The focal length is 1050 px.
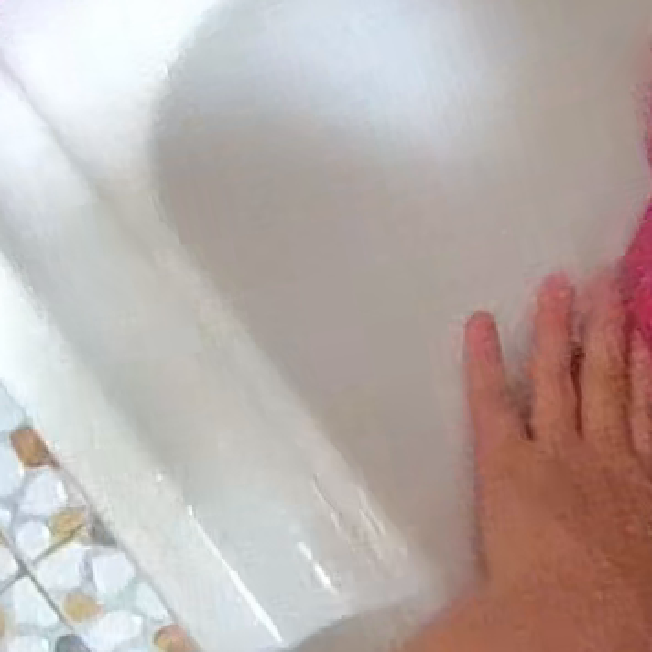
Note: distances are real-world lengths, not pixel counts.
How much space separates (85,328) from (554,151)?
224mm

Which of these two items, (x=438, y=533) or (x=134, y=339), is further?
(x=438, y=533)

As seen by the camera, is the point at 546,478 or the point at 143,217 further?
the point at 546,478

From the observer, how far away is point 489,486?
41.0cm

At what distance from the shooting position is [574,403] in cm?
44.1

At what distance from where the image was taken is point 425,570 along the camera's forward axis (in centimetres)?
36.9

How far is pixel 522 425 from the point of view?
43.3 cm

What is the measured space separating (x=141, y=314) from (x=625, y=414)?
208 millimetres

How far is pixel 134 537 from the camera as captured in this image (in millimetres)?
338

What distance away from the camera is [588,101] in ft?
1.484

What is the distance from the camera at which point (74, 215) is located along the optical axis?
1.162 feet

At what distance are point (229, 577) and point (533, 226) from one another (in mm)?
210

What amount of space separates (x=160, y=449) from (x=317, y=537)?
0.060 metres

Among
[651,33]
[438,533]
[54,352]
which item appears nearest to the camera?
[54,352]

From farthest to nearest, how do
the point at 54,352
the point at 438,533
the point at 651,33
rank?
the point at 651,33 > the point at 438,533 > the point at 54,352

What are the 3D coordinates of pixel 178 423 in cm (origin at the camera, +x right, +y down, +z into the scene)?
(-4.8, 3.2, 34.4)

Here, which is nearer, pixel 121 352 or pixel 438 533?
pixel 121 352

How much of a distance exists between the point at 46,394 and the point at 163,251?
0.062 meters

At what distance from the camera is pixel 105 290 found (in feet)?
1.139

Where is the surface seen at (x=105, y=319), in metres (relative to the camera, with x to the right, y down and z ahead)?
(-0.073, -0.002, 0.343)

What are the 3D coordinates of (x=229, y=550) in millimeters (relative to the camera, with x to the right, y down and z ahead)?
(-31, 73, 344)

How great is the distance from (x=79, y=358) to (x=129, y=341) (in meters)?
0.017

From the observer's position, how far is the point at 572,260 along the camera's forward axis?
46.7 centimetres
